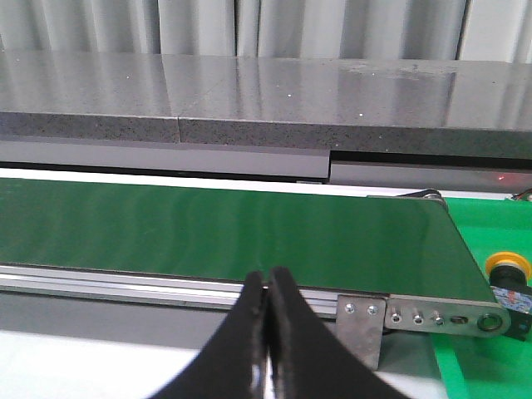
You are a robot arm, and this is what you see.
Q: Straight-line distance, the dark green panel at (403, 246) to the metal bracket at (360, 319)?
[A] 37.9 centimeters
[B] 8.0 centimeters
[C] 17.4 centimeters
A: [B]
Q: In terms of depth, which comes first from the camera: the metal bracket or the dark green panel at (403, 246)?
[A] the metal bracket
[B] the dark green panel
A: [A]
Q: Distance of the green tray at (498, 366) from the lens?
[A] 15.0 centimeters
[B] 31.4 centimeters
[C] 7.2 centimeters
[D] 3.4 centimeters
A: [B]
